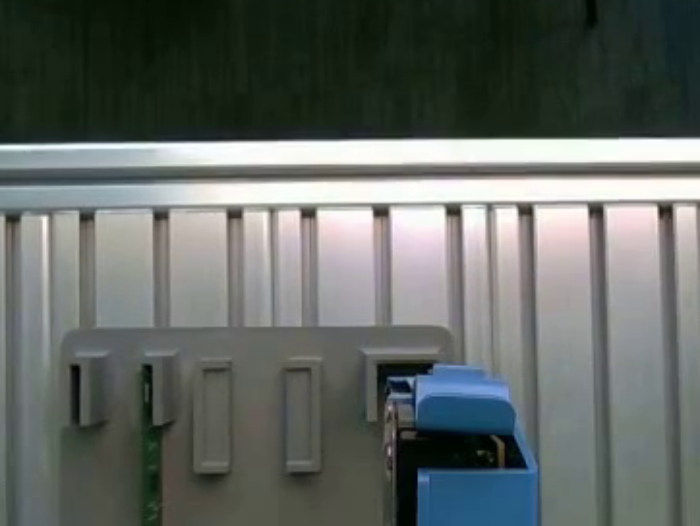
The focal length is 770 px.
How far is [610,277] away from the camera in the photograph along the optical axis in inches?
16.35

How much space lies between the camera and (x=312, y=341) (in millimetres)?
406

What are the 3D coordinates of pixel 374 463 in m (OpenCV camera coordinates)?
(0.013, 0.106, 0.398)

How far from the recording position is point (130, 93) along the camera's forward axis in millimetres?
1278

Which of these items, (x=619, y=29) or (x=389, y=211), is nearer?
(x=389, y=211)

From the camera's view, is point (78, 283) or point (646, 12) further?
point (646, 12)

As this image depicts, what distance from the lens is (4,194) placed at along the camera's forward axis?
425mm

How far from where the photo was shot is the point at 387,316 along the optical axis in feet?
1.37

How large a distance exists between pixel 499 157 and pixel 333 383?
15.4 centimetres

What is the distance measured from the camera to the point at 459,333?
0.41 m

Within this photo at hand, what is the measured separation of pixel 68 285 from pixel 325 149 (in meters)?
0.16

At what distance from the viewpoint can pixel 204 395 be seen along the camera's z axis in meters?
0.40

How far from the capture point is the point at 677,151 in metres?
0.42

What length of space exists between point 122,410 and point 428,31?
1020 mm

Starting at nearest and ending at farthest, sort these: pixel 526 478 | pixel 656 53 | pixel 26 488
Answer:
pixel 526 478 → pixel 26 488 → pixel 656 53

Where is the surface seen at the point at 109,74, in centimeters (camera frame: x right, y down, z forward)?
(-38.6, -30.2, 128.3)

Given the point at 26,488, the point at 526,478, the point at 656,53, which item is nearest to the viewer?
the point at 526,478

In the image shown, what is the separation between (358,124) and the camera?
126.3 cm

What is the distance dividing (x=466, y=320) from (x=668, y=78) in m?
1.03

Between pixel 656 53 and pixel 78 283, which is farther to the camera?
pixel 656 53

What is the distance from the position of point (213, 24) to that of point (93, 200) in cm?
93.8

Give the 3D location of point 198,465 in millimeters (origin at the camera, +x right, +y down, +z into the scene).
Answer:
(-78, 104, 392)

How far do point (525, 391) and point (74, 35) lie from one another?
1.13 m
